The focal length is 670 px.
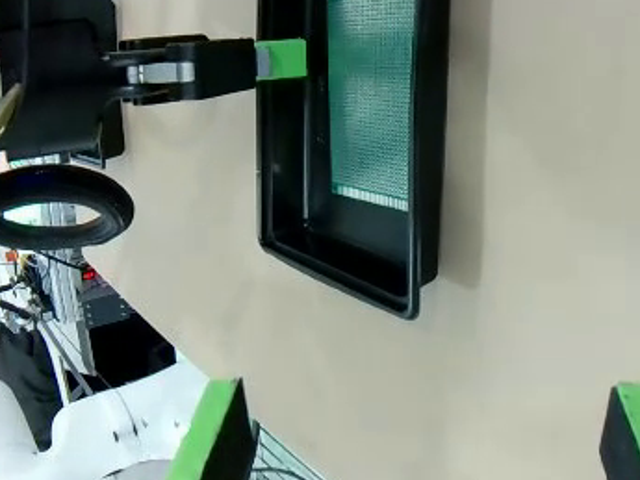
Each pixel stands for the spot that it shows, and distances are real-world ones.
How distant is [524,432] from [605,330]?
8.0 centimetres

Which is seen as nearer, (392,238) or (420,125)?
(420,125)

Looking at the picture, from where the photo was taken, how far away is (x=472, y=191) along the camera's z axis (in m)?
0.308

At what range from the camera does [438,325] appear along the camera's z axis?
0.348 meters

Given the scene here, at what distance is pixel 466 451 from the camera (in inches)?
13.77

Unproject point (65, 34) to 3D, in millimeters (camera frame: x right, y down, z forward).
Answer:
(-122, -94, 288)

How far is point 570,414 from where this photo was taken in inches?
11.20

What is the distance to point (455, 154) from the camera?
311 mm

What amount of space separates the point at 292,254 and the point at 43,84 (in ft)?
0.582

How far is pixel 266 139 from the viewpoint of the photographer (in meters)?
0.395

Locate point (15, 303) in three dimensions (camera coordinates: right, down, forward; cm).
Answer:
(-108.3, 22.7, 218.4)

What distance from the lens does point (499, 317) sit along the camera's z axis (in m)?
0.310

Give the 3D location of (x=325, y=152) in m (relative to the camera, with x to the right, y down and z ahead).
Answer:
(0.003, -0.052, 0.398)

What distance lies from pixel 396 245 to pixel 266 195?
0.092 metres

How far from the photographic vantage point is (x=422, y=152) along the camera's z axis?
0.294 meters

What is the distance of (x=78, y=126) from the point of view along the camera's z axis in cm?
30.7

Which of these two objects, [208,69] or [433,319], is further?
[433,319]

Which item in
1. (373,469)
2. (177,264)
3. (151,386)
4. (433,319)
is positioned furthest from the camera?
(151,386)

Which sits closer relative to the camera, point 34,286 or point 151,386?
point 151,386

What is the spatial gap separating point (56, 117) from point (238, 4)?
0.199m

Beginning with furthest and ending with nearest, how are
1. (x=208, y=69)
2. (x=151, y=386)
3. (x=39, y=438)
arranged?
(x=39, y=438), (x=151, y=386), (x=208, y=69)

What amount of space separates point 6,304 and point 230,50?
209.3 centimetres

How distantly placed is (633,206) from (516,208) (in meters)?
0.060
